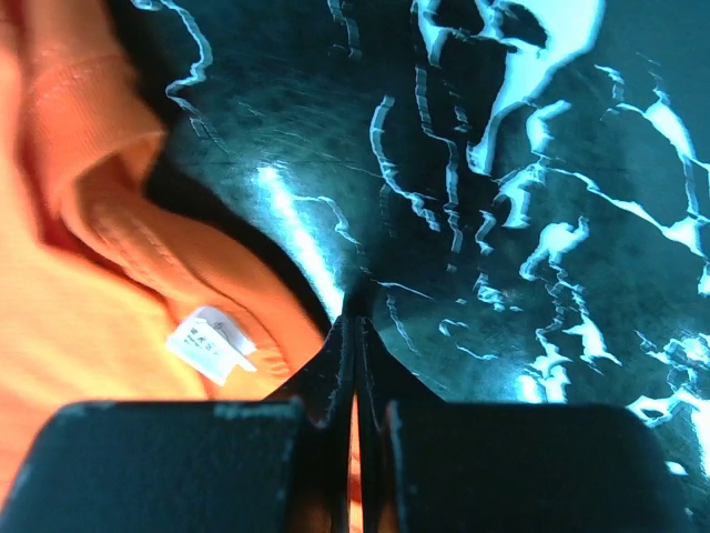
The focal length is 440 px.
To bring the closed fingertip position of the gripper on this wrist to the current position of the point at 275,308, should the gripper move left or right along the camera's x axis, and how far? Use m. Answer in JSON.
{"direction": "left", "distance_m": 0.026}

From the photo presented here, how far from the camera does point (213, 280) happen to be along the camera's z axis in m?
0.131

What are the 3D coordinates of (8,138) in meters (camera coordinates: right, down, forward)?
(-0.087, -0.033, 0.106)

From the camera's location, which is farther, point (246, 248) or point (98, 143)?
point (246, 248)

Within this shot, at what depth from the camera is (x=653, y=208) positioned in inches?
4.73

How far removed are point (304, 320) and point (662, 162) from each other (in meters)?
0.115

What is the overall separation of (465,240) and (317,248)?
0.046 metres

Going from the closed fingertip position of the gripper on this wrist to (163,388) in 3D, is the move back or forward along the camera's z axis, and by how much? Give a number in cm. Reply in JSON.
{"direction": "forward", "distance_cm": 2.2}

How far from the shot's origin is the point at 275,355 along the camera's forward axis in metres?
0.157

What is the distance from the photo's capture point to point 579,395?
0.153 m

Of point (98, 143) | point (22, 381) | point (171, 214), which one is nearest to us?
point (98, 143)

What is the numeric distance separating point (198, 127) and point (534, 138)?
0.312ft

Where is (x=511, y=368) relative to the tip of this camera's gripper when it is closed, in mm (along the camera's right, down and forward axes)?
(55, 15, 3)

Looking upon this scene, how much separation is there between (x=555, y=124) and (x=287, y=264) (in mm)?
89

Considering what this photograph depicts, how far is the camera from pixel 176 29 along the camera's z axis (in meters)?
0.115

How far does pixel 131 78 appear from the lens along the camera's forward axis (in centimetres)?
11.6

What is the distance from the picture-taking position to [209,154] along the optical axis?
0.130 m

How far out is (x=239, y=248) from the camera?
0.445 feet

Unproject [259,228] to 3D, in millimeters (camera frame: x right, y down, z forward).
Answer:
(-32, -14, 139)

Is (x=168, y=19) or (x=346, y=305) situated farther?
(x=346, y=305)

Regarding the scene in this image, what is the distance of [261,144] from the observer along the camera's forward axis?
0.127 metres

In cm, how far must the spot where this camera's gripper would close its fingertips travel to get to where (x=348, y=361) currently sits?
4.5

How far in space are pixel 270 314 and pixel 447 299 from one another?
0.059 m

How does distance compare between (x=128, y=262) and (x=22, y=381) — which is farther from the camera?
(x=22, y=381)

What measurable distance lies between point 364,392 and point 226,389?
9.8 centimetres

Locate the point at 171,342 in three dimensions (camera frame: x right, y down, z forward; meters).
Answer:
(-0.060, 0.023, 0.137)

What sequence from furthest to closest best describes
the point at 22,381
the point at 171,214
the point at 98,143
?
1. the point at 22,381
2. the point at 171,214
3. the point at 98,143
